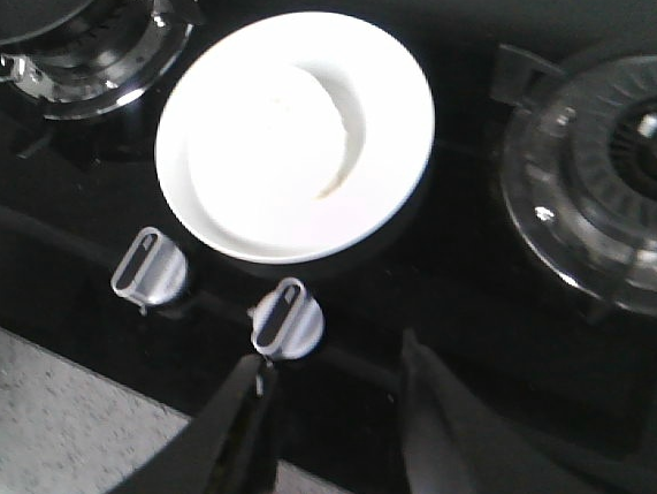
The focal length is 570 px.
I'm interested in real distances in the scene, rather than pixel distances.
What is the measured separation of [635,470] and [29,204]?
0.420 metres

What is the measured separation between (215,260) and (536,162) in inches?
8.34

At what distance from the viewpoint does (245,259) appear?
347 mm

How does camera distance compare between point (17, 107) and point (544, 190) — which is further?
point (17, 107)

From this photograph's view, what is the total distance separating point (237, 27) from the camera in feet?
1.423

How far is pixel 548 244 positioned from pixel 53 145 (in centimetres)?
35.7

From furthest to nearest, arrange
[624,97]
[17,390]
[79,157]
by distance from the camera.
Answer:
[79,157]
[17,390]
[624,97]

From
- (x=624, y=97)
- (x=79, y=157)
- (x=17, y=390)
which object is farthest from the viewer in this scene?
(x=79, y=157)

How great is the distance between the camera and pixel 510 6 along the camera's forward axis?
39.5cm

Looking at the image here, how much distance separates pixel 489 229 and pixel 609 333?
8.7cm

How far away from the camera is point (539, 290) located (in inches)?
13.04

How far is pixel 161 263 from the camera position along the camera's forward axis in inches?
13.93

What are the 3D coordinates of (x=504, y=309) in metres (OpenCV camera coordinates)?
(0.102, 0.036, 0.332)

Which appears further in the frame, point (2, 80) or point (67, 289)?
point (2, 80)

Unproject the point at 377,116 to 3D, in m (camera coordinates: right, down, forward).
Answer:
(0.033, -0.087, 0.379)

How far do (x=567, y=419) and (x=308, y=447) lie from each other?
14.2 centimetres

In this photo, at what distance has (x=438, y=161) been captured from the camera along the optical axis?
368 mm

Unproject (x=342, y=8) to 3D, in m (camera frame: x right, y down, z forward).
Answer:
(0.010, -0.176, 0.419)

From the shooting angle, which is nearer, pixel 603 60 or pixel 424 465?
pixel 424 465

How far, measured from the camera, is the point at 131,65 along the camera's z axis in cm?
42.9

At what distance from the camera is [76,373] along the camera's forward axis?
372 mm

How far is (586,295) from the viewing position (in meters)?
0.325

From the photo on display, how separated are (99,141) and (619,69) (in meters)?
0.354
